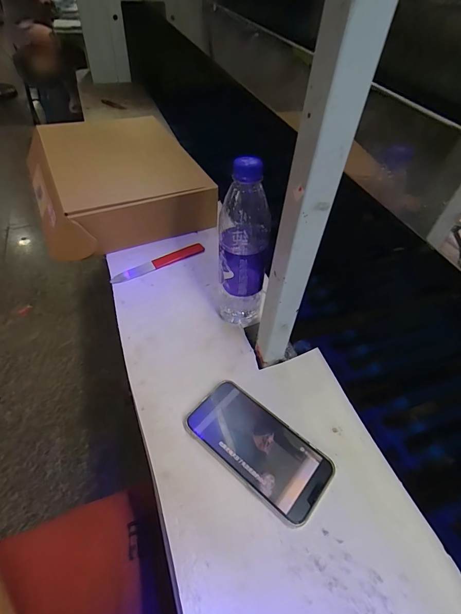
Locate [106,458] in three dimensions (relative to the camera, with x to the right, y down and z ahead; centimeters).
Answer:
(-39.1, 47.9, 106.4)

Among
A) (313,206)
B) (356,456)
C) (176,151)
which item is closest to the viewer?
(313,206)

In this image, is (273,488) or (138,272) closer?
(273,488)

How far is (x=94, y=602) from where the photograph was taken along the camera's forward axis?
38.1 cm

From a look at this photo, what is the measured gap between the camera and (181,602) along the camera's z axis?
0.968 ft

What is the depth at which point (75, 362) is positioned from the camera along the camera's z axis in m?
1.263

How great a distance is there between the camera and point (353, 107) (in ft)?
0.739

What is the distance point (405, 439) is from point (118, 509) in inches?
16.51

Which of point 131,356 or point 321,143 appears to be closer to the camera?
point 321,143

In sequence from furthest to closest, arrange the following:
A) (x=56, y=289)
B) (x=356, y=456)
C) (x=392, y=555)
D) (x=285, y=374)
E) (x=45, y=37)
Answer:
1. (x=45, y=37)
2. (x=56, y=289)
3. (x=285, y=374)
4. (x=356, y=456)
5. (x=392, y=555)

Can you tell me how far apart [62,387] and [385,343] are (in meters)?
1.077

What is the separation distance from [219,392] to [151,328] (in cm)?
14.3

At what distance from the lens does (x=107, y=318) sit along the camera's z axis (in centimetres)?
130.2

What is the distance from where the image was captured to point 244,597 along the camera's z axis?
29.8 cm

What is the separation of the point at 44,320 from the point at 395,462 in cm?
138.5

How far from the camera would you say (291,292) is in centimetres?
35.6

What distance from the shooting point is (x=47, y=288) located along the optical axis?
1525 mm

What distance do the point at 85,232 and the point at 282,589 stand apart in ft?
1.701

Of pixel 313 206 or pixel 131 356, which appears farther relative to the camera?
pixel 131 356

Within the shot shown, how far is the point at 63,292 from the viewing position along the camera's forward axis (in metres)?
1.510

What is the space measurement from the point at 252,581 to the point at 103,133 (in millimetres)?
865

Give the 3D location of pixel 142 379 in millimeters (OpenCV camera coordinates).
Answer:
(-113, 93, 431)

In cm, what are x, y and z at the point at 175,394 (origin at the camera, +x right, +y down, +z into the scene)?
(-6.9, 11.0, 42.0)
